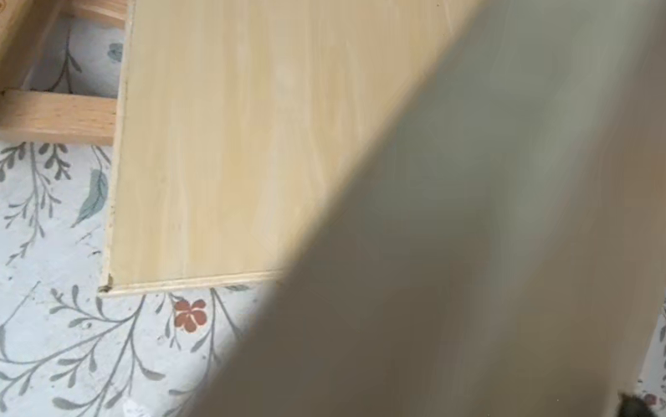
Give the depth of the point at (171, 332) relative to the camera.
31.8 cm.
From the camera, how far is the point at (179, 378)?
31.5 cm.
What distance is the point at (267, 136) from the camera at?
29.0 cm.
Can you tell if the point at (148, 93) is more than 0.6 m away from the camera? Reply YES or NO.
NO.
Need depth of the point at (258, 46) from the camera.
30.2 cm.
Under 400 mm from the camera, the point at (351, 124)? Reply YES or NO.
YES.
